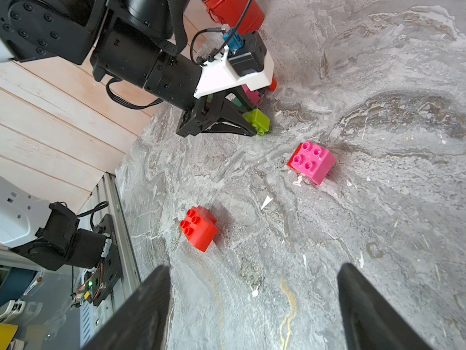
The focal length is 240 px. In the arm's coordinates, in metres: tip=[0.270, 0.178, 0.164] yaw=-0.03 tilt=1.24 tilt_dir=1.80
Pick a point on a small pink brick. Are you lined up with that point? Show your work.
Small pink brick: at (313, 160)
Where the gripper would land if lowered vertically: (373, 316)
Gap right in the image ≈ -0.014 m
Gap up in the image ≈ 0.124 m
Image right, in the arm's axes = (cos(yaw), sin(yaw)) = (cos(-0.03), sin(-0.03)) = (1.000, -0.030)
Image up, in the arm's axes = (-sin(yaw), cos(yaw)) = (0.030, 1.000)
Move = gap right * image right + gap up * image up = -0.014 * (1.000, -0.030) + 0.124 * (0.030, 1.000) = (-0.010, 0.124) m
Target = tip + move = (0.270, 0.178) + (-0.010, 0.124) = (0.260, 0.302) m
Distance to move = sqrt((-0.010)^2 + 0.124^2) = 0.124 m
Lined up (within 0.02 m)? 0.124 >= 0.02, so no
